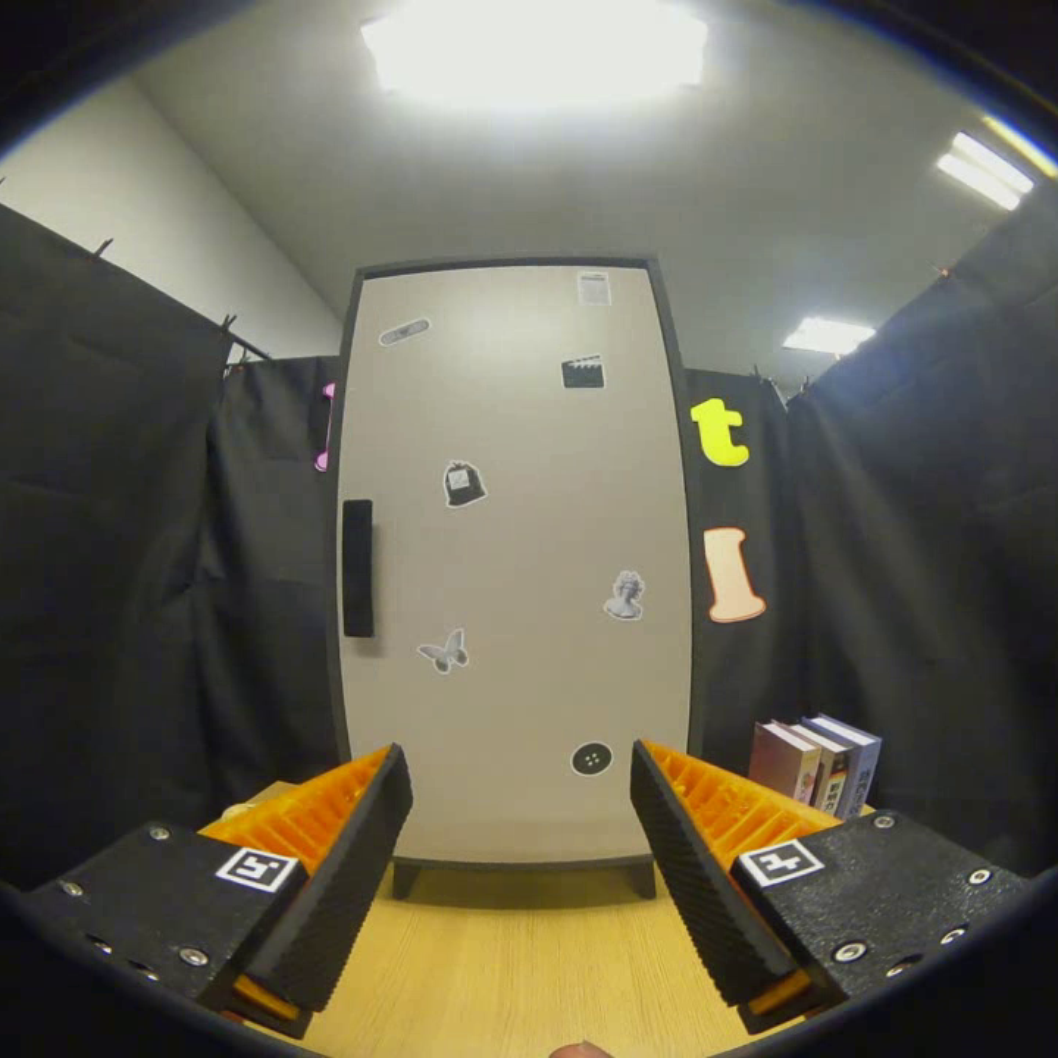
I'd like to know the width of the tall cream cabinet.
346 mm.
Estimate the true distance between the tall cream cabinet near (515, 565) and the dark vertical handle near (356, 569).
156 mm.
